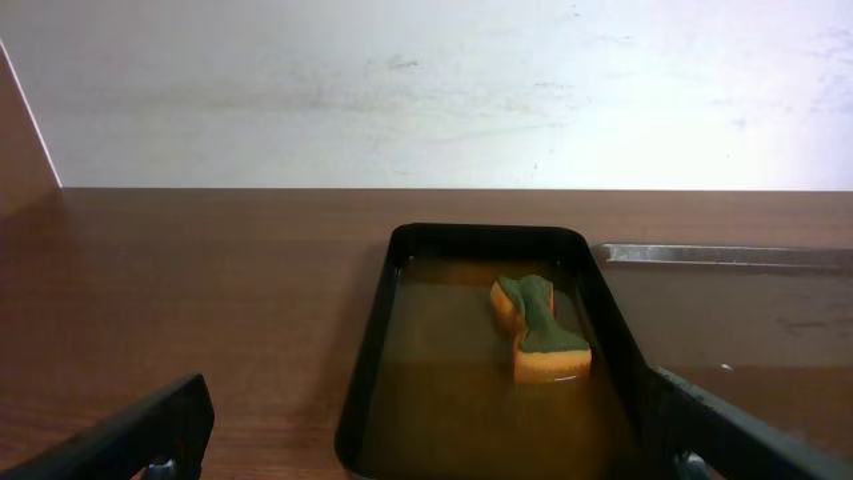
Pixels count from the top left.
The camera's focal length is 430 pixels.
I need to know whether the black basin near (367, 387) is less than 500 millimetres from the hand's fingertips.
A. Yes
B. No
A.
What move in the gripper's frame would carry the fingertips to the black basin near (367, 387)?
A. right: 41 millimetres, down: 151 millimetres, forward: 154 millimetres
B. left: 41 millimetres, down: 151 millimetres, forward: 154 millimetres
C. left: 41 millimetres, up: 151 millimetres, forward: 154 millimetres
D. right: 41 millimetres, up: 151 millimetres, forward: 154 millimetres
B.
